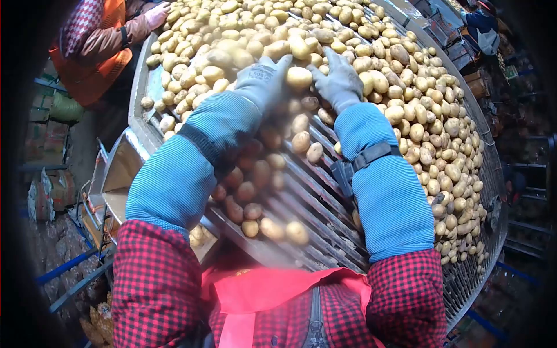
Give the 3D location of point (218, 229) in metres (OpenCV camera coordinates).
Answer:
(-0.156, 0.112, 0.368)

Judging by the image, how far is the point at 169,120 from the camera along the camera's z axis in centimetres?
34.8

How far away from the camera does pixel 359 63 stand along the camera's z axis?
319 millimetres

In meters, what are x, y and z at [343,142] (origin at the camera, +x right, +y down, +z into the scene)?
(0.094, -0.063, 0.291)

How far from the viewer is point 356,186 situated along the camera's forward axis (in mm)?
269

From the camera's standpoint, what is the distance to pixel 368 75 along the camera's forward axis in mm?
329

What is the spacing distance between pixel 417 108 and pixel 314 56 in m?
0.289

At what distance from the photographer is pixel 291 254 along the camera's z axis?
0.408 metres

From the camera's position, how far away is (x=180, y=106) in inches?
13.83

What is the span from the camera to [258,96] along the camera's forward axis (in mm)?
275

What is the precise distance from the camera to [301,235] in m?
0.371

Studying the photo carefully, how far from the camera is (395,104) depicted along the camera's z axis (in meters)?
0.345

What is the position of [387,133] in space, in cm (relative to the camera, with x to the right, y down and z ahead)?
(16.0, -7.4, 25.0)
